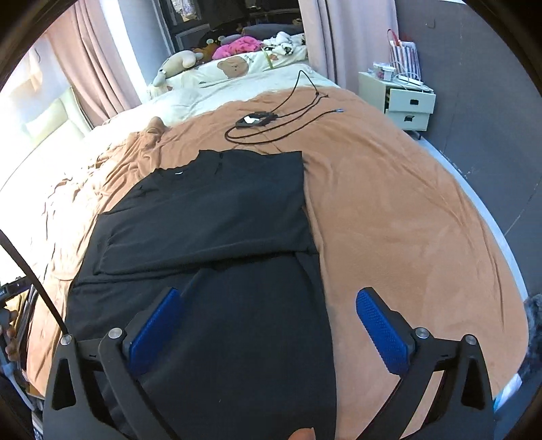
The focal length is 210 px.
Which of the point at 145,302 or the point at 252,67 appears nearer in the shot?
the point at 145,302

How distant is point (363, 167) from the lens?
367mm

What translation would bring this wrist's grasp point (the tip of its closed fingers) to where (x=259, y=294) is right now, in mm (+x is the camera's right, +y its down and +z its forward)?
(-11, 47, 123)

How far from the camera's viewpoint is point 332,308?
0.232 meters

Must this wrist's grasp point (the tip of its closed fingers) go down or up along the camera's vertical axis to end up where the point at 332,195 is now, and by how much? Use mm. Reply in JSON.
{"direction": "up", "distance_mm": 90}

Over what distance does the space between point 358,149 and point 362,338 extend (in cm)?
35.9

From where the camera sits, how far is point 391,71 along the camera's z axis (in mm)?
838

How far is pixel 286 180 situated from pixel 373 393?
13.75 inches

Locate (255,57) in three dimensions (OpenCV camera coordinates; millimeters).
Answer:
(-87, -1175, 1105)

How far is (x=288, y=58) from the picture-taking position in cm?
111.4

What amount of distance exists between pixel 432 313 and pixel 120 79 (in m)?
1.941

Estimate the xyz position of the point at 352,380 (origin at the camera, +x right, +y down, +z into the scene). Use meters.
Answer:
(0.095, 0.172, 0.177)

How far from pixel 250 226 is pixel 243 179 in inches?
5.05

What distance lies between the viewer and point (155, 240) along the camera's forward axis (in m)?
0.347

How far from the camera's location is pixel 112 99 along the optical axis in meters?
1.039

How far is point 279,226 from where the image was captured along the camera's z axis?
30.2 cm

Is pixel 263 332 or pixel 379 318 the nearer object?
pixel 379 318

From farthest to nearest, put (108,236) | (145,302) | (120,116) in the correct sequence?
(120,116)
(108,236)
(145,302)

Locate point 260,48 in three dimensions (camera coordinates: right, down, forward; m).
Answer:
(-0.053, -1.263, 1.089)

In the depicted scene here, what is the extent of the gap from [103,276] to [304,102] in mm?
721

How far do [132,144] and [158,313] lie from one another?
35.90 inches

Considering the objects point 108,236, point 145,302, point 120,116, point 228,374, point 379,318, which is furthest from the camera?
point 120,116

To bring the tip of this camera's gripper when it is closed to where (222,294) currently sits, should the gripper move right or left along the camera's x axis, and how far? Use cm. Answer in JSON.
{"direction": "left", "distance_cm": 6.0}

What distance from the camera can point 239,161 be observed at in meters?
0.455

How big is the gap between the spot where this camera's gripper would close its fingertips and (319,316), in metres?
0.129

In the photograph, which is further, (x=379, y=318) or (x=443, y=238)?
(x=443, y=238)

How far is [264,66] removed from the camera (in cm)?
115.5
